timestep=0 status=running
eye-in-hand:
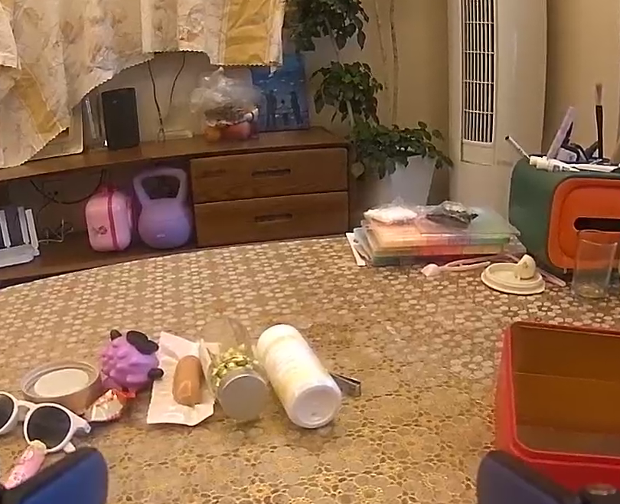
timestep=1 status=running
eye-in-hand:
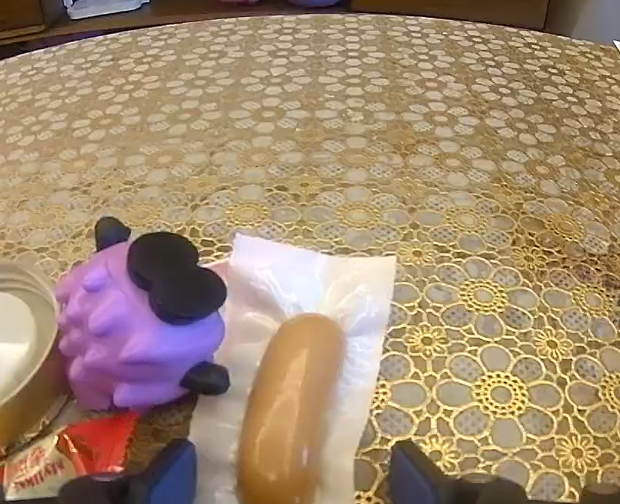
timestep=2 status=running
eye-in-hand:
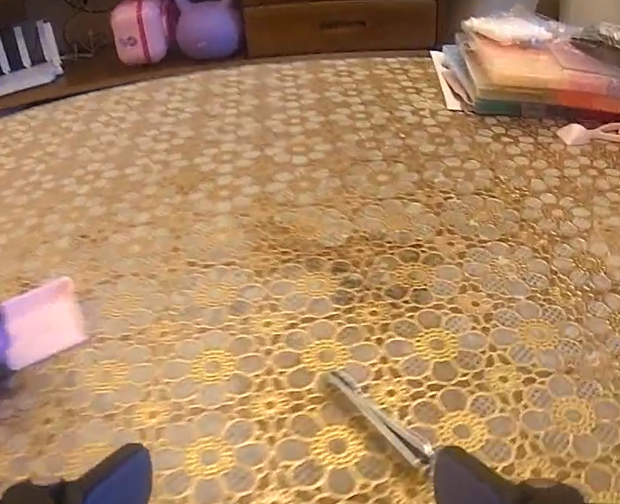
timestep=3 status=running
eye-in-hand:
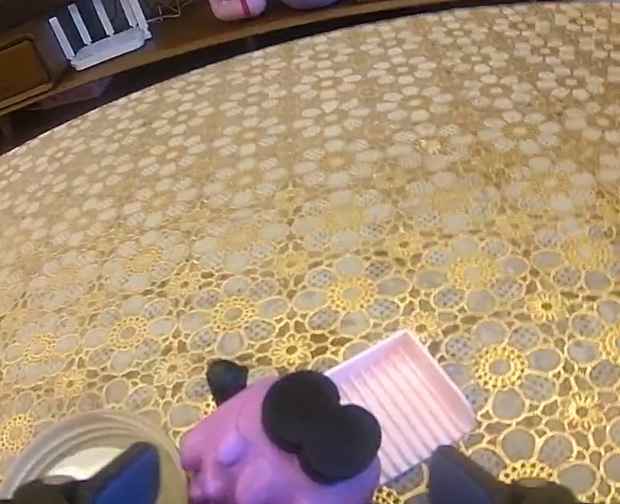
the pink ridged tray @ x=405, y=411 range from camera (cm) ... 18.0
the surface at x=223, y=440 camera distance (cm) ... 13.9
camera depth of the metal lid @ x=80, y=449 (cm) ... 17.7
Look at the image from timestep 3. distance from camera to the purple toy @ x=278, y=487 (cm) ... 13.0
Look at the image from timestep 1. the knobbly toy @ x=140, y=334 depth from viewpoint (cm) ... 15.4
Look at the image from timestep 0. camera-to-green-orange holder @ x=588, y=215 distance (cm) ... 67.5
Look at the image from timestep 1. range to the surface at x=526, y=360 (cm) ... 19.3
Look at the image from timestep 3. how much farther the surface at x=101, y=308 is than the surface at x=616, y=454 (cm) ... 10.3
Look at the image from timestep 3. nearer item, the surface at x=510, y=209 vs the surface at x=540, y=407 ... surface at x=540, y=407
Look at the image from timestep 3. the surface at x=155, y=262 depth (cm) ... 27.1
